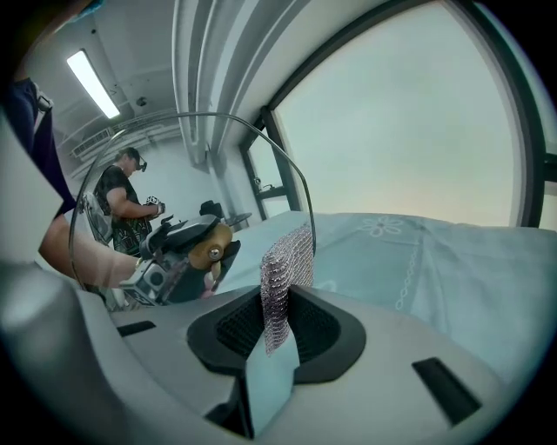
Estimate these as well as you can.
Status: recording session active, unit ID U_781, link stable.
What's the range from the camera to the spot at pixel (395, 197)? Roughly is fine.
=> about 604 mm
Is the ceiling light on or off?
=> On
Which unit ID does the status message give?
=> U_781
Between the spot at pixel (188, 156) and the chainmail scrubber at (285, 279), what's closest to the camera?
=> the chainmail scrubber at (285, 279)
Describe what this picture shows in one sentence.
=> A gripper holds a silvery, textured piece of material above a light blue covered surface beside large windows, while a person stands in the background near another device.
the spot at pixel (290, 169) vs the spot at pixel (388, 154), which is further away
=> the spot at pixel (290, 169)
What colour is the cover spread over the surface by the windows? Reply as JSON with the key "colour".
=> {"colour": "light blue"}
